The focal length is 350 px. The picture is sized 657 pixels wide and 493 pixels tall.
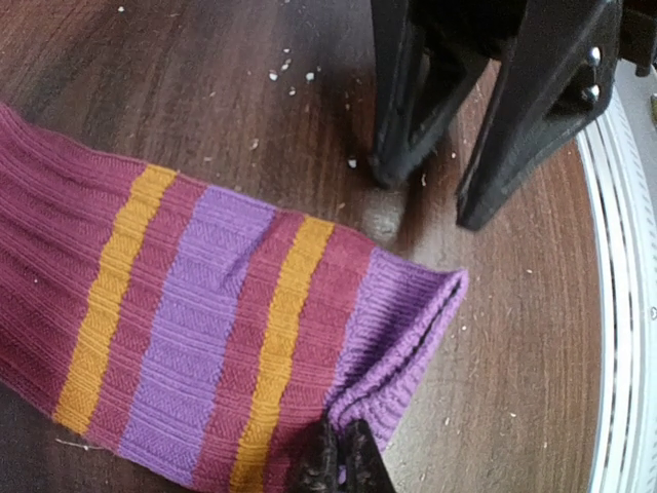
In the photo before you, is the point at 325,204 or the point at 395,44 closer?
the point at 395,44

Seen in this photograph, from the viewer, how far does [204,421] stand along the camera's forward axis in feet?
0.262

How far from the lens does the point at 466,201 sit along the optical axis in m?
0.092

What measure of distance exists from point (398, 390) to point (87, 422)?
0.296 feet

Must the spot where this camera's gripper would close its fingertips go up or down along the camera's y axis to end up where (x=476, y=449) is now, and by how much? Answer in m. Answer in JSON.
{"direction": "down", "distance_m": 0.023}

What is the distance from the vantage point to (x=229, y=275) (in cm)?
9.2

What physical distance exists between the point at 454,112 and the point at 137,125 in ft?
0.383

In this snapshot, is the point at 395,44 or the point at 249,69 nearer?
the point at 395,44

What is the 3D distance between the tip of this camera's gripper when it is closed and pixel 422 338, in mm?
39

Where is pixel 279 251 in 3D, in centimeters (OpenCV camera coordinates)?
(-1.7, -0.2, 9.9)

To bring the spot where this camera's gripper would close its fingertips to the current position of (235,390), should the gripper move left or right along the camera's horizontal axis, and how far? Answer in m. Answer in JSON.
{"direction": "left", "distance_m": 0.028}

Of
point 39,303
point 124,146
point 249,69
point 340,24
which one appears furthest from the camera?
point 340,24

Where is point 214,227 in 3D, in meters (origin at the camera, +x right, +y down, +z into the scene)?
(-0.035, -0.008, 0.095)

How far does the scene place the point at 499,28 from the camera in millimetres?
101

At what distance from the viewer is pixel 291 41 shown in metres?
0.125

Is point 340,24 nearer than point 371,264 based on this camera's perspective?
No

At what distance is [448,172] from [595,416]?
164mm

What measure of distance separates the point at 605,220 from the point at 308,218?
0.206 m

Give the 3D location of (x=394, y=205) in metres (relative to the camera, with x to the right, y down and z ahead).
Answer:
(0.021, -0.019, 0.124)

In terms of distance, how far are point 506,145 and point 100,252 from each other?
0.113 m

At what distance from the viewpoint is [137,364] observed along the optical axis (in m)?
0.078

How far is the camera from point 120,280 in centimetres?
8.2

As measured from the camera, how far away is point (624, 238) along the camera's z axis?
0.630 feet

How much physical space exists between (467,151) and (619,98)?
0.302 meters

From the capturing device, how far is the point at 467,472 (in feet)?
0.365

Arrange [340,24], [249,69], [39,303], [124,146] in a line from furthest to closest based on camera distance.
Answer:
[340,24]
[249,69]
[124,146]
[39,303]

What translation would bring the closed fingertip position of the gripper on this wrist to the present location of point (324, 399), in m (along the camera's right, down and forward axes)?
(-0.005, -0.012, 0.000)
